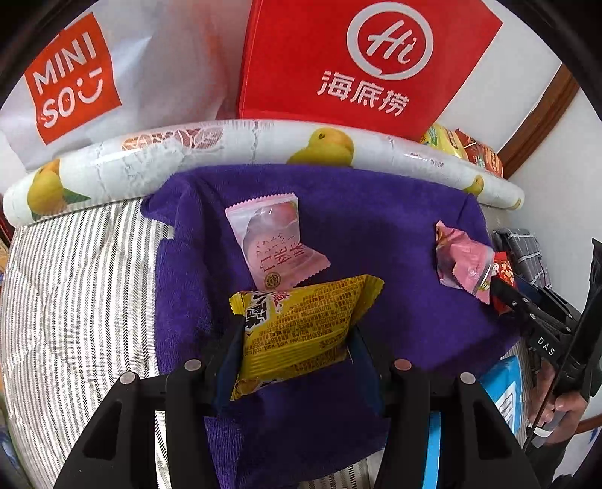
The pale pink packet at (275, 245) lies at roughly 0.155 meters from the camera.
The picture puts the yellow snack packet at (297, 331) at a depth of 0.095 meters.
The camera is separated from the purple towel at (376, 233) by 0.208 meters.
The 3D distance between the yellow snack packet at (297, 331) and the spot at (339, 173) comes to 0.144 meters.
